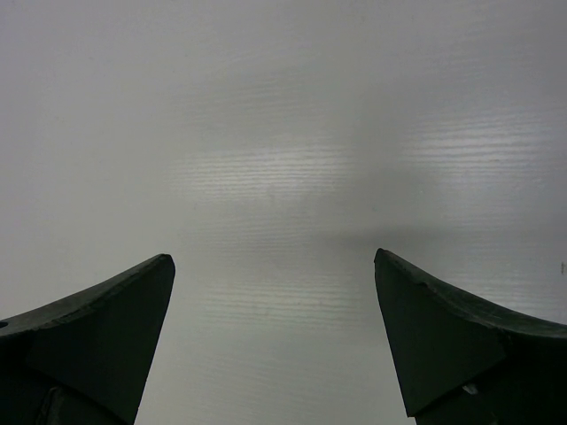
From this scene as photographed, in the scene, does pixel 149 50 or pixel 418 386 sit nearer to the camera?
pixel 418 386

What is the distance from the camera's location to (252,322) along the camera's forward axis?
28.0 cm

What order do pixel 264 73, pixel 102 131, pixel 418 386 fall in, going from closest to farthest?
pixel 418 386
pixel 264 73
pixel 102 131

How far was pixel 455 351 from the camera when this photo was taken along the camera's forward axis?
7.9cm

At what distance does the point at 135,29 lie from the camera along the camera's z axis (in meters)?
0.294

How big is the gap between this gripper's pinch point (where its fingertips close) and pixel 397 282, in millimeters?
53

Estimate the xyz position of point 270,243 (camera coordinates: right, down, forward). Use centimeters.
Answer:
(-1.1, 2.2, 26.7)

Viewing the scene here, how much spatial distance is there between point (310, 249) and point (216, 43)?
0.567 feet

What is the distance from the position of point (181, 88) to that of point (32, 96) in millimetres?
181

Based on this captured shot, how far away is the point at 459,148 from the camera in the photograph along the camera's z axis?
215 millimetres

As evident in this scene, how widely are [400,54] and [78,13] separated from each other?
289mm

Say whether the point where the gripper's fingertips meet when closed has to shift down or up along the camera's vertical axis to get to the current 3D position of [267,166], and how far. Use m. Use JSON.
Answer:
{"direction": "up", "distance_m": 0.055}

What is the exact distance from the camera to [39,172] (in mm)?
354

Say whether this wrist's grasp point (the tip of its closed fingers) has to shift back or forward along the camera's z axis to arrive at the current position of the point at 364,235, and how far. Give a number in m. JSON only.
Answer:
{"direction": "forward", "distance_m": 0.092}

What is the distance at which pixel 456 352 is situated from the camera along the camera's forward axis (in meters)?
0.078

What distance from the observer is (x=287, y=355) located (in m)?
0.271

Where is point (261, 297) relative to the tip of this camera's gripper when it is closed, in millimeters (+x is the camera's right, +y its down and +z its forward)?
(-13, 46, 125)

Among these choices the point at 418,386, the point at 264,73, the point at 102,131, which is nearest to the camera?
the point at 418,386

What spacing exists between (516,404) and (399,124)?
7.53 inches

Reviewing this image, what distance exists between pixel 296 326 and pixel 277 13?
23.0 centimetres

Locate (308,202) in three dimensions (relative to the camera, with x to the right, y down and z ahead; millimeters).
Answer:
(17, -9, 253)

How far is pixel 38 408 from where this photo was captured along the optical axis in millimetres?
70

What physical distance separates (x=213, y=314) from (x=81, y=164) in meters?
0.191

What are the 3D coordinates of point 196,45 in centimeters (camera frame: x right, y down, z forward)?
(-7.0, -13.4, 27.5)

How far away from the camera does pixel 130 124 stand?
1.001ft

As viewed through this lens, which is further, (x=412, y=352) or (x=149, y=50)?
(x=149, y=50)
